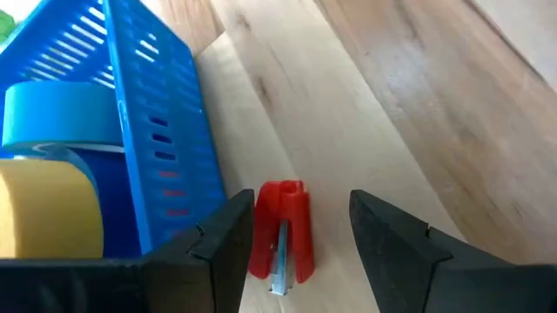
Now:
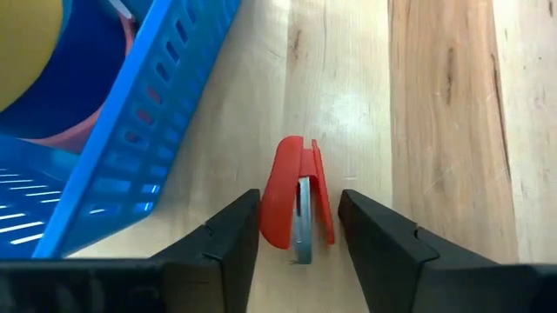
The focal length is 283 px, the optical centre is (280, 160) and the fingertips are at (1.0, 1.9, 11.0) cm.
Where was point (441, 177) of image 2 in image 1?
[463, 125]
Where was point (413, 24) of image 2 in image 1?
[347, 3]
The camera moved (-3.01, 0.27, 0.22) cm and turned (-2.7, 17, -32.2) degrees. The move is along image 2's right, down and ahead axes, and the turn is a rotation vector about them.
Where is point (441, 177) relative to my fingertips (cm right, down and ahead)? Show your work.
In image 1: (463, 125)
Lens distortion: small
Without the rotation = (463, 125) rotated by (2.7, -17, 32.2) degrees = (359, 186)
Shift in x = 359 - 441 = -82 px
Pixels from centre = 359 - 280 = 79 px
Depth = (focal length · move right - pixels from centre · move ahead) / shift = (283 · (-3.01) - 79 · 0.22) / (-82) = (-851.83 - 17.38) / (-82) = -869.21 / (-82) = 10.6 cm
Right of the camera = (x - centre x) · depth / focal length = (441 - 280) · 10.6 / 283 = 6.0 cm
Down from the camera = (y - centre y) · depth / focal length = (177 - 160) · 10.6 / 283 = 0.6 cm
From the fingertips = (right, down, depth) - fingertips = (6.0, 0.6, 10.6) - (1.0, 1.9, 11.0) = (5.0, -1.3, -0.4) cm
Between the fingers? no
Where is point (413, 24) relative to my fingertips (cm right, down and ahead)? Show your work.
In image 1: (347, 3)
Lens distortion: small
Without the rotation = (347, 3) rotated by (2.7, -17, 32.2) degrees = (340, 32)
Shift in x = 340 - 413 = -73 px
Pixels from centre = 340 - 280 = 60 px
Depth = (focal length · move right - pixels from centre · move ahead) / shift = (283 · (-3.01) - 60 · 0.22) / (-73) = (-851.83 - 13.2) / (-73) = -865.03 / (-73) = 11.8 cm
Right of the camera = (x - centre x) · depth / focal length = (413 - 280) · 11.8 / 283 = 5.5 cm
Down from the camera = (y - centre y) · depth / focal length = (24 - 160) · 11.8 / 283 = -5.7 cm
From the fingertips = (right, down, depth) - fingertips = (5.5, -5.7, 11.8) - (1.0, 1.9, 11.0) = (4.5, -7.6, 0.8) cm
Between the fingers? no
